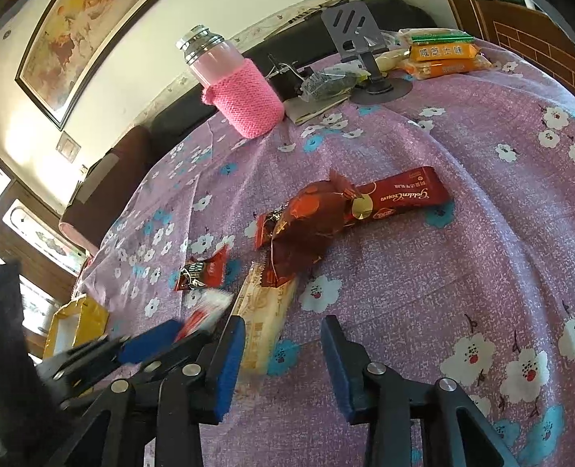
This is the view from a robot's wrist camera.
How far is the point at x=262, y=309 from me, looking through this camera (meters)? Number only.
0.141
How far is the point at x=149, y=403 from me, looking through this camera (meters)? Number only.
0.054
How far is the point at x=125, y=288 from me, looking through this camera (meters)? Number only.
0.284
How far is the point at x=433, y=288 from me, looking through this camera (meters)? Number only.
0.106
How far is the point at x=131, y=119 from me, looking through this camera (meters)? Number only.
1.550
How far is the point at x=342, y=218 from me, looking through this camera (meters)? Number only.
0.126
